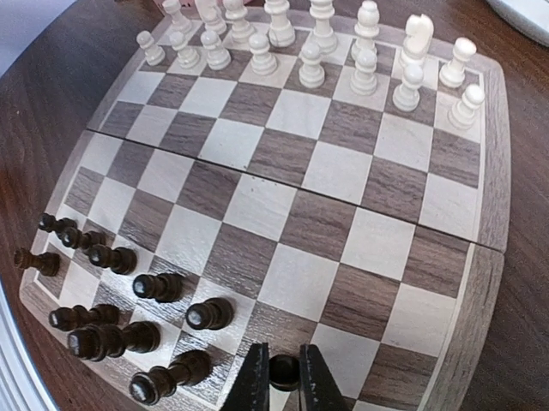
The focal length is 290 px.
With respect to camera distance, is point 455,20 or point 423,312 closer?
point 423,312

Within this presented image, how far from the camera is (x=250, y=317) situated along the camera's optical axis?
0.129 meters

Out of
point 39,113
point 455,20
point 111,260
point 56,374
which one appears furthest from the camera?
point 39,113

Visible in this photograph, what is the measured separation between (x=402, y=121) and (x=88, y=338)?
0.601ft

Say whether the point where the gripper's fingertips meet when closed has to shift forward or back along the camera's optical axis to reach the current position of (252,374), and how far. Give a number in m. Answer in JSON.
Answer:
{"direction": "back", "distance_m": 0.021}

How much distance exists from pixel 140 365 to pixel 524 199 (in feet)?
0.839

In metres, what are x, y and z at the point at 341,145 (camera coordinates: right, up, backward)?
(0.033, 0.031, -0.149)

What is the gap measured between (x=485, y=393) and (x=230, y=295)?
16.1 cm

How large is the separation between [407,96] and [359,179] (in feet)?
0.183

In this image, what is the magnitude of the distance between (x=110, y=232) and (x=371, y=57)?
17.8 centimetres

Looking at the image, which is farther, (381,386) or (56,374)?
(56,374)

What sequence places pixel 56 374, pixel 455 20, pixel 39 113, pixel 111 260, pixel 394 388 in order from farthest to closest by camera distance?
pixel 39 113
pixel 455 20
pixel 56 374
pixel 111 260
pixel 394 388

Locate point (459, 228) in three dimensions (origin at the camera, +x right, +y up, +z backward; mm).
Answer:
(90, -13, -126)

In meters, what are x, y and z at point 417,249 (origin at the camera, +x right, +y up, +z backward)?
(0.066, -0.022, -0.127)

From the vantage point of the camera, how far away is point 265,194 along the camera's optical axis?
146 millimetres

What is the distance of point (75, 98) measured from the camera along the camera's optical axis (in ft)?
0.786

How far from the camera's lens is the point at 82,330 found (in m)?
0.087

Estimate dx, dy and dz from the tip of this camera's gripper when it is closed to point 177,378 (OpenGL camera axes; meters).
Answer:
(-0.043, -0.017, -0.007)

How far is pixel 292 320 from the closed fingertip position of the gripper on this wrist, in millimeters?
34

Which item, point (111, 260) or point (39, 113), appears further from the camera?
point (39, 113)

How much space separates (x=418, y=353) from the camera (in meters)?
0.112

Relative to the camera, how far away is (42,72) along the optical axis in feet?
0.924

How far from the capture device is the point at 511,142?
0.160 metres

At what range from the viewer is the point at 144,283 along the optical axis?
0.115 m

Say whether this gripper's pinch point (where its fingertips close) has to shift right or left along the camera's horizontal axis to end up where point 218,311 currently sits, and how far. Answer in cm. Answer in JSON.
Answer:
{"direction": "left", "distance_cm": 2.8}

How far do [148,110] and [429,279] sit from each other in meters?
0.196

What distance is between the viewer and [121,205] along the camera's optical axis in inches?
6.24
